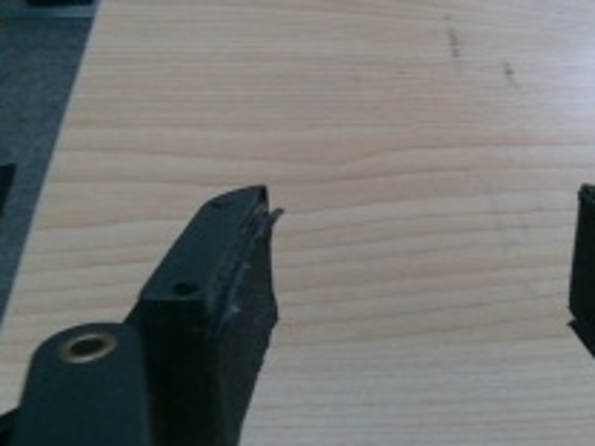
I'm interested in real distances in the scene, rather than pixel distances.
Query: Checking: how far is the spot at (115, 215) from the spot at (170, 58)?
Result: Approx. 77 millimetres.
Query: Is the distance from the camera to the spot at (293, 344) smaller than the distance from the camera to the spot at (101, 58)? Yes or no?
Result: Yes.
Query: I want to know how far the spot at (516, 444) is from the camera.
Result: Approx. 154 millimetres.
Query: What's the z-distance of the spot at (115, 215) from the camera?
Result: Approx. 197 millimetres.
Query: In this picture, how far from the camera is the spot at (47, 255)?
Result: Approx. 188 millimetres.
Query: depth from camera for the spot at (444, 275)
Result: Approx. 184 millimetres.
